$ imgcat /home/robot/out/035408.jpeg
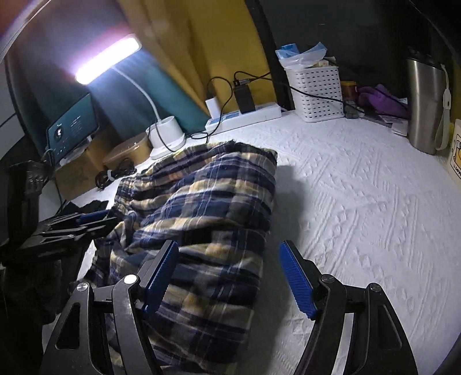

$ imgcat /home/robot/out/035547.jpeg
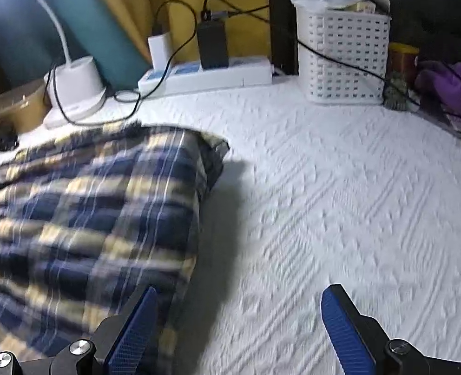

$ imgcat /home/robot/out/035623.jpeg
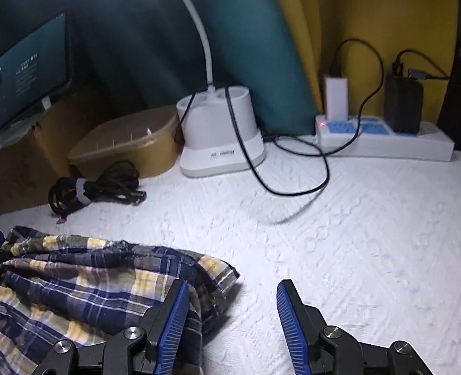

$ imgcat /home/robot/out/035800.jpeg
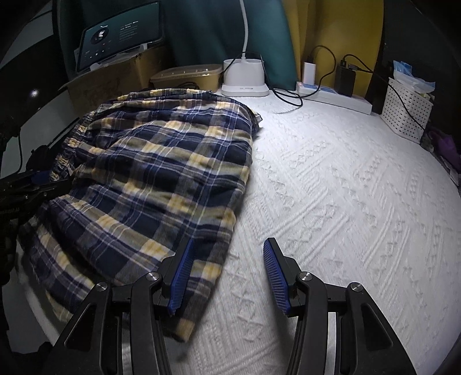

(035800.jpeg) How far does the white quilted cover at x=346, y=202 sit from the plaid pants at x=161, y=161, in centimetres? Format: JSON {"answer_cm": 17.5}
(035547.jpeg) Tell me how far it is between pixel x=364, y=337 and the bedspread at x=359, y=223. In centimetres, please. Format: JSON {"answer_cm": 12.6}
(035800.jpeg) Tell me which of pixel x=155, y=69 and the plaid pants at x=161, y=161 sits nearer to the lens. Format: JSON {"answer": "plaid pants at x=161, y=161"}
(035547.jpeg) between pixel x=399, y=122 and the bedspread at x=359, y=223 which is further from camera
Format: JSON {"answer": "pixel x=399, y=122"}
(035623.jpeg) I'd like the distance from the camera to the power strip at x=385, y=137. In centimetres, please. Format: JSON {"answer_cm": 23.7}
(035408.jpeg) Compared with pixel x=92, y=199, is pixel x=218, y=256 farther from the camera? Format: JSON {"answer": false}
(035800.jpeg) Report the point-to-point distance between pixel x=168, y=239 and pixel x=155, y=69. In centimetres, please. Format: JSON {"answer_cm": 43.3}
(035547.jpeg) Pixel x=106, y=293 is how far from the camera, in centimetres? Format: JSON {"answer_cm": 13.6}
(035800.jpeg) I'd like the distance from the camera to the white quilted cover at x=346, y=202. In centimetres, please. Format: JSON {"answer_cm": 14.6}
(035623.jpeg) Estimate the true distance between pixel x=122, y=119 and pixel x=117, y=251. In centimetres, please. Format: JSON {"answer_cm": 27.9}
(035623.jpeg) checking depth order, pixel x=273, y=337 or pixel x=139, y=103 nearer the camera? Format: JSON {"answer": "pixel x=273, y=337"}
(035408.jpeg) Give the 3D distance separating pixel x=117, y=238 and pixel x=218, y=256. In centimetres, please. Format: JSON {"answer_cm": 13.8}
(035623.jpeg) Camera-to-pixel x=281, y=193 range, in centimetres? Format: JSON {"answer_cm": 22.6}
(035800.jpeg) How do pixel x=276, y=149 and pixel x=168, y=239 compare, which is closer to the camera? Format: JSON {"answer": "pixel x=168, y=239"}
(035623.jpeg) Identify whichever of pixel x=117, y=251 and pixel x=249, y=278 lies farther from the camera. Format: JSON {"answer": "pixel x=249, y=278"}
